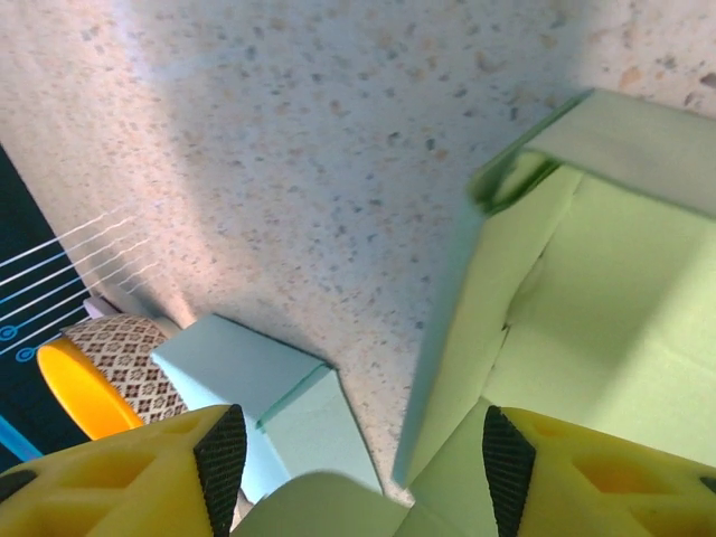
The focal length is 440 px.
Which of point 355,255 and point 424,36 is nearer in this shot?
point 424,36

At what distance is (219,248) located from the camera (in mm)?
211

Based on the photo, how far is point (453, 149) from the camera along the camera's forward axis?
0.332 ft

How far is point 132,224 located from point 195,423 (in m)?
0.233

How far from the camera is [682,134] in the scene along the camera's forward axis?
0.202ft

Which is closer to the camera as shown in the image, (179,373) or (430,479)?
(430,479)

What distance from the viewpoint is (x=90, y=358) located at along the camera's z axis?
0.275 m

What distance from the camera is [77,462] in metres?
0.065

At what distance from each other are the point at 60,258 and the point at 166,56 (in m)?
0.404

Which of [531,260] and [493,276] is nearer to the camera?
[493,276]

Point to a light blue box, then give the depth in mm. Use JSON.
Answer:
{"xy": [252, 374], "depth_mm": 204}

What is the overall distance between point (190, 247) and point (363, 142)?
0.150 meters

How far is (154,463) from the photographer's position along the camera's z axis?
2.63 inches

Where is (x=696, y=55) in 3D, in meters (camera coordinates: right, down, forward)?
(0.051, -0.032, 0.066)

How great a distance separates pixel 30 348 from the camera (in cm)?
47.8

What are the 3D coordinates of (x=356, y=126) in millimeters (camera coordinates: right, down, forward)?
(0, -38, 116)

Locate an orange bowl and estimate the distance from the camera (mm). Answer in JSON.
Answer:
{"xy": [79, 393], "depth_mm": 322}

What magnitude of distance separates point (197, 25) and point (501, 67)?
3.89 inches

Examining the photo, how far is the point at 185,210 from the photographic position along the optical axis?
21.3cm
